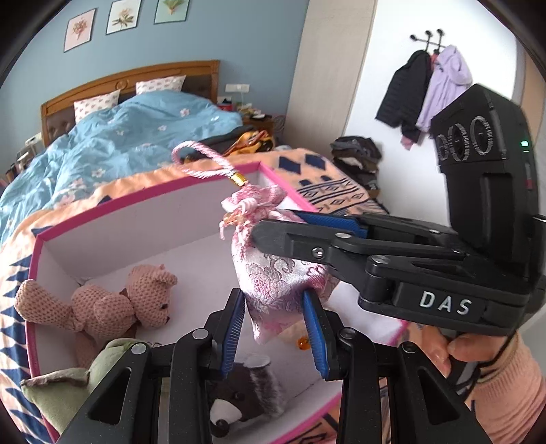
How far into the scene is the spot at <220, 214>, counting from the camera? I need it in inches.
10.7 in
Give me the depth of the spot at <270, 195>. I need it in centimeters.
13.0 cm
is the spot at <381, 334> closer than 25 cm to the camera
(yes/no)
yes
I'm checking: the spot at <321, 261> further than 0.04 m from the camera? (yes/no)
yes
